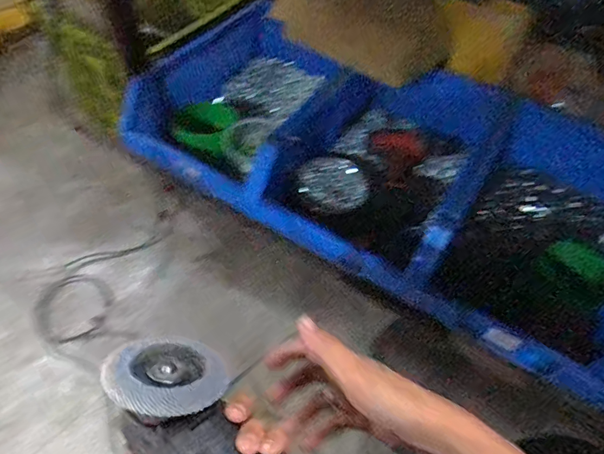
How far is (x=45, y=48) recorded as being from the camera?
3.075 feet

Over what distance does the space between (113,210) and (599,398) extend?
38.57 inches

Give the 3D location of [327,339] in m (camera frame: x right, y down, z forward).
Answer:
(0.021, 0.092, 0.353)

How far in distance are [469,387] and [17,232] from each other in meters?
0.930

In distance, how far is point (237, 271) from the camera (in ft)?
2.838

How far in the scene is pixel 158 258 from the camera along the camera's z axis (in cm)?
87.4

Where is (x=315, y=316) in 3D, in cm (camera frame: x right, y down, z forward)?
(2.6, 17.1, 82.5)

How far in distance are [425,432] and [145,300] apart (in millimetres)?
681

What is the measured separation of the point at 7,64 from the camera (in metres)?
1.182

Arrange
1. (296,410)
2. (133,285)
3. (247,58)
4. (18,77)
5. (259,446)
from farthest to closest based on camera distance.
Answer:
(18,77) → (247,58) → (133,285) → (296,410) → (259,446)

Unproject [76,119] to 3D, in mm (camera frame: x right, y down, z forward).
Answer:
(-515, -246, 980)

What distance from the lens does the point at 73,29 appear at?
0.905 metres

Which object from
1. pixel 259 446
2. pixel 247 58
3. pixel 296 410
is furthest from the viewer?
pixel 247 58

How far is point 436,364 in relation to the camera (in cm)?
70.6

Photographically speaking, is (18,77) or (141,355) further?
(18,77)

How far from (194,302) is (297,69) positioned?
1.793 ft

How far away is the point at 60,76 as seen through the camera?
0.948 meters

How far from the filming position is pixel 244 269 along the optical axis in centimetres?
85.9

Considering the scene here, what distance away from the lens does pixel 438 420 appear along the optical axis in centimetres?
31.7

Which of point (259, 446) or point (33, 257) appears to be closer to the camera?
point (259, 446)

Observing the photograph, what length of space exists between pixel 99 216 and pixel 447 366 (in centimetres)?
81.2

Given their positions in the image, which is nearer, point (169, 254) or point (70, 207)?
point (169, 254)

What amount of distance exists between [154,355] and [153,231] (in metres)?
0.674
